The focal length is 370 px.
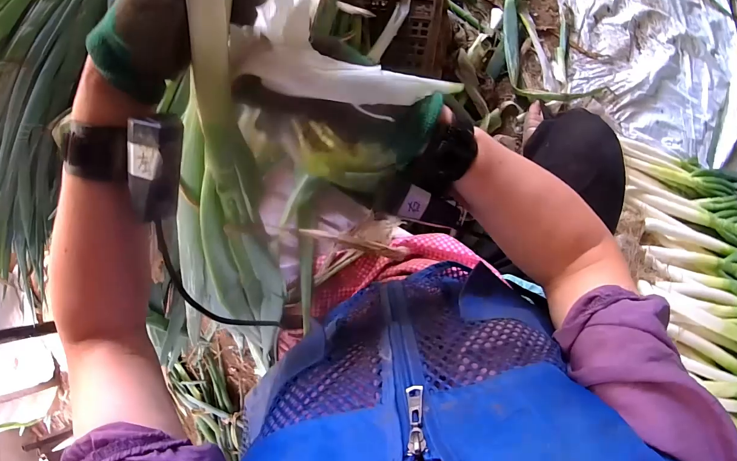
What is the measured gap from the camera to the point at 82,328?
0.206 m

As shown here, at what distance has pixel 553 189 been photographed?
27.6cm

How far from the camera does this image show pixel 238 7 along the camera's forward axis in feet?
0.695

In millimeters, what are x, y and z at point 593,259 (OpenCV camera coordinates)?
(191, 20, 271)

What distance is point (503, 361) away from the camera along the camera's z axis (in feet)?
0.728

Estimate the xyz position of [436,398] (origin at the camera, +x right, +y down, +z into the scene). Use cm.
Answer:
(4.3, 9.6, 20.0)

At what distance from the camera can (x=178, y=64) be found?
0.684 feet

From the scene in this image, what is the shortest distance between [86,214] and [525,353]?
0.311 meters

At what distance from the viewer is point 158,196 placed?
0.206 metres

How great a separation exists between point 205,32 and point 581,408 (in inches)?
12.18

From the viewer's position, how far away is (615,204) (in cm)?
41.2

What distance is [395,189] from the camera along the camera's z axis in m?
0.290

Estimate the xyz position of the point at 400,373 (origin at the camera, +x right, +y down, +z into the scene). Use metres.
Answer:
(0.022, 0.086, 0.217)

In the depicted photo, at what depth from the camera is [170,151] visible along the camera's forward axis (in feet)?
0.639

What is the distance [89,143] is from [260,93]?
4.82 inches
